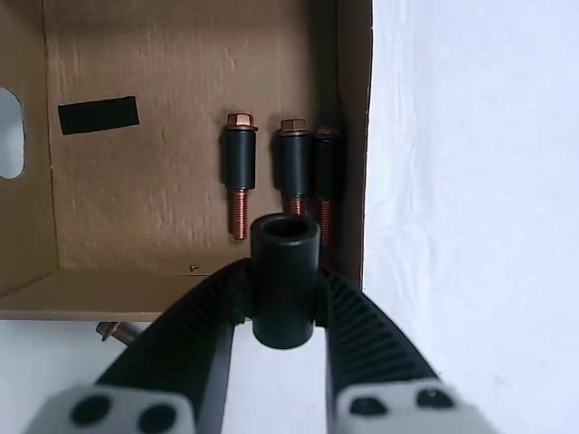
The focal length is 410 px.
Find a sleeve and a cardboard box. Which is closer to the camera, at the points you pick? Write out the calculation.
Sleeve: pixel (284, 241), depth ≈ 12.0 cm
Cardboard box: pixel (136, 296), depth ≈ 21.5 cm
Compare the depths: 12.0 < 21.5
Closer to the camera: sleeve
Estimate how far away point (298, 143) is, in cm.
22.6
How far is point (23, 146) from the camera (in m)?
0.253
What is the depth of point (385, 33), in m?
0.235
